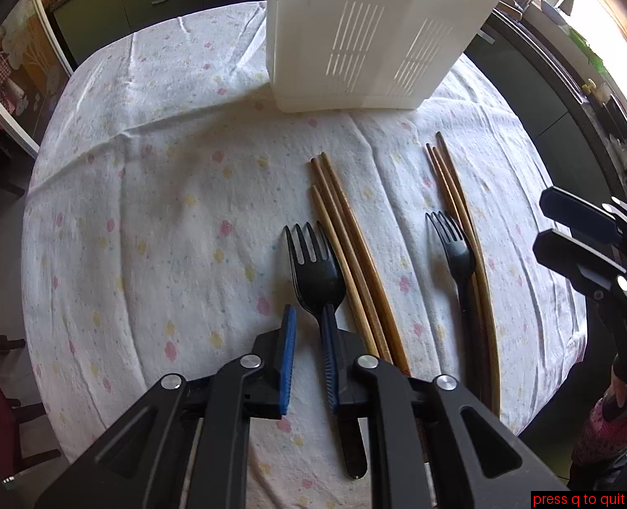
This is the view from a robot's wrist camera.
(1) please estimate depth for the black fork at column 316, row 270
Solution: roughly 5.3 in
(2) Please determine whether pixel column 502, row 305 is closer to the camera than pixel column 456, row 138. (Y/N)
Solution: Y
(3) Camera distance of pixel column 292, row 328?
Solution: roughly 4.1 in
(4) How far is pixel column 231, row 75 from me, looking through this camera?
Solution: roughly 6.7 in
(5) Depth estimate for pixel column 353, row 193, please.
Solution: roughly 6.2 in
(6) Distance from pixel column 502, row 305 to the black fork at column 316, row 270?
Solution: roughly 6.1 in
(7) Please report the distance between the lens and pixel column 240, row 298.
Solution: roughly 5.2 in
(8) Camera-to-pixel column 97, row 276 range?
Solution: roughly 4.7 in
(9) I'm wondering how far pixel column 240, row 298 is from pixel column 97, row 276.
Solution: roughly 3.9 in
